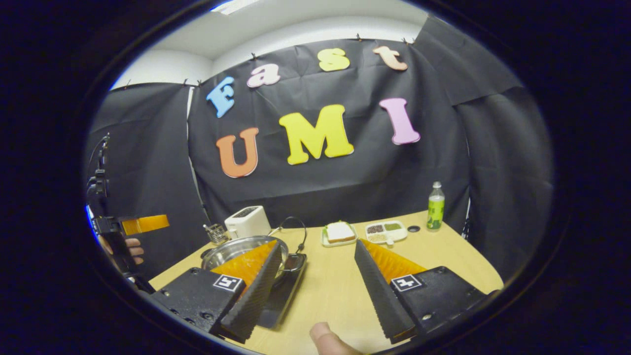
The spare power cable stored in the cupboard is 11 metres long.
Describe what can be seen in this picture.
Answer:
A fisheye view shows two black and orange gripper jaws above a light wooden table holding a metal pot, a white appliance, a sandwich, a divided tray and a green bottle, with large letters on dark fabric behind.
Work out how far the point at (x=259, y=155) is from the camera's viewpoint. Answer in a sentence.
Answer:
The camera's distance to the point at (x=259, y=155) comes out to 0.868 m.
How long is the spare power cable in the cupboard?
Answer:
11 metres
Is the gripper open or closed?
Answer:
The gripper is open, with a wide gap between its two jaws.
Figure out whether the point at (x=228, y=82) or the cooktop at pixel (x=283, y=291) is nearer the camera. Answer in a sentence.
Answer:
In this photo, of the cooktop at pixel (x=283, y=291) and the point at (x=228, y=82), the one closer to the camera is the cooktop at pixel (x=283, y=291).
Depth estimate for the point at (x=221, y=91), please. Answer in a sentence.
Answer:
The point at (x=221, y=91) has a depth from the camera of 0.813 m.
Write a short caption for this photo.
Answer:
A robot gripper reaches over a table of kitchen items in front of a black backdrop with colourful letters.
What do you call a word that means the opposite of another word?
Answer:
An antonym
